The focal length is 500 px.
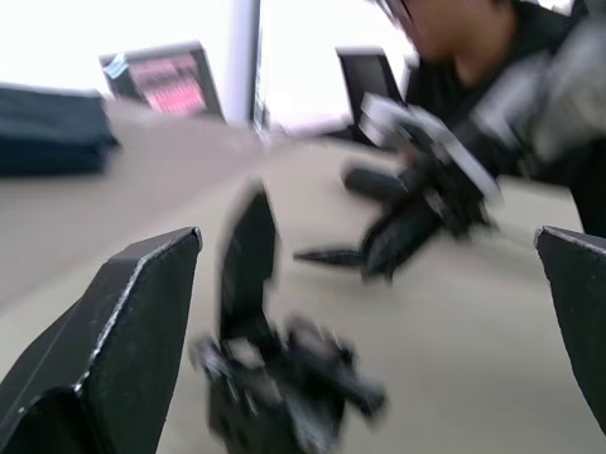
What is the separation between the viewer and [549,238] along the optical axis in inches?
3.81

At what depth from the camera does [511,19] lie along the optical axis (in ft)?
2.60

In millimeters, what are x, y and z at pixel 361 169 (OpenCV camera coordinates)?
(79, -78, 665)

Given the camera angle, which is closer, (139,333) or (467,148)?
(139,333)

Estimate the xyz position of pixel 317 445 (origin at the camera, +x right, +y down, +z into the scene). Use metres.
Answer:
(0.006, 0.087, 0.200)

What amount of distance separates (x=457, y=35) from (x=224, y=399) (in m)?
0.76

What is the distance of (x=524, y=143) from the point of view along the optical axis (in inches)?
13.38

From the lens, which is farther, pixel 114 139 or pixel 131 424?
pixel 114 139

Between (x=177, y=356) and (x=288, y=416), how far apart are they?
12.6 centimetres

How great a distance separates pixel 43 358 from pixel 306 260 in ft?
1.12

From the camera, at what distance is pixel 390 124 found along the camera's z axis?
34.6cm

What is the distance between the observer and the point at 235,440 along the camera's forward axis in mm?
214

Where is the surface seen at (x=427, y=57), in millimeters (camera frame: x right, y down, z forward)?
(216, -295, 843)

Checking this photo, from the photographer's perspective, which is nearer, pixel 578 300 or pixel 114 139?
pixel 578 300

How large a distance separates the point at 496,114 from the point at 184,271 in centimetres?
31.1

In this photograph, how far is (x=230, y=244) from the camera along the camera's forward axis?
21.4 centimetres

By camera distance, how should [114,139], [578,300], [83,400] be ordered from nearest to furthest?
1. [83,400]
2. [578,300]
3. [114,139]

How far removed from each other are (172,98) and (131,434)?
3.518 ft

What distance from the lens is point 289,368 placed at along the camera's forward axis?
0.22 m

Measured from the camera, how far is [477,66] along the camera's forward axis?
823mm

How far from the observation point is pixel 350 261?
1.283 ft

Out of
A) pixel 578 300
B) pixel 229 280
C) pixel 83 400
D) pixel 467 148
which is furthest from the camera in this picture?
pixel 467 148

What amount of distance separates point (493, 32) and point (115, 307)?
866mm
